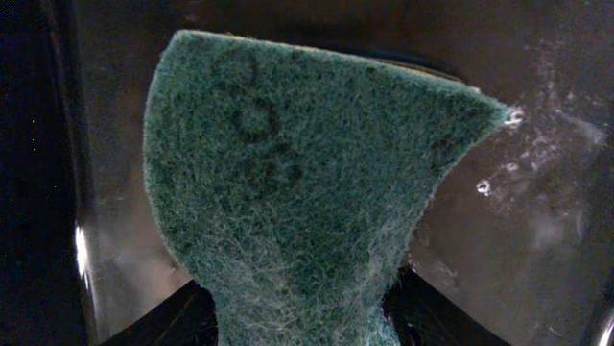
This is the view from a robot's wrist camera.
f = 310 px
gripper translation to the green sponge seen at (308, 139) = right: 1 mm / up: 50 mm / back: 9 mm
